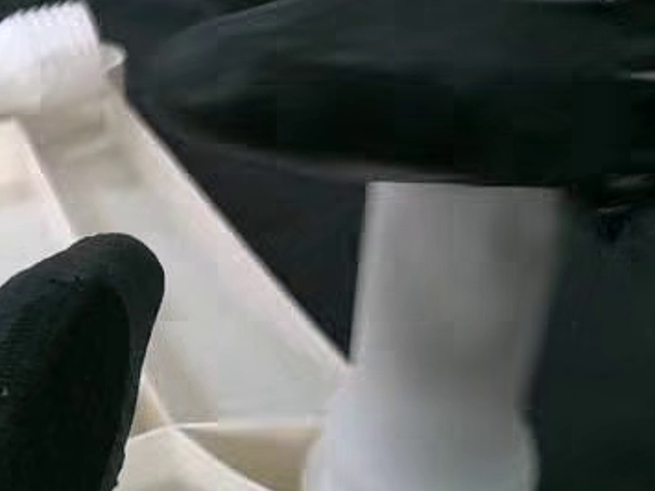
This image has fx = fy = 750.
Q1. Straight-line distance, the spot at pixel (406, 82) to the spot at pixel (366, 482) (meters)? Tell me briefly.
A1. My estimate is 0.097 metres.

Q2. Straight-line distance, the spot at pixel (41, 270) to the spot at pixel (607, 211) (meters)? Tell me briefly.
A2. My estimate is 0.070 metres.

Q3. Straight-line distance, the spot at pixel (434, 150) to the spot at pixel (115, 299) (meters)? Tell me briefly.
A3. My estimate is 0.040 metres.

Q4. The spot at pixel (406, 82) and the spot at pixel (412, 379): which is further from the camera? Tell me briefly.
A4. My answer is the spot at pixel (412, 379).

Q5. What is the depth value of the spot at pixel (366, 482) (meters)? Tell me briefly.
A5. 0.152 metres, roughly.

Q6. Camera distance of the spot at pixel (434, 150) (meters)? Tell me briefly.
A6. It's about 0.083 metres away.

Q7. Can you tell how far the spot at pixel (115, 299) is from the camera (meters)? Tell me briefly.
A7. Approximately 0.086 metres.

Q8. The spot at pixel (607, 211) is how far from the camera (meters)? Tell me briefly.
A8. Roughly 0.097 metres.

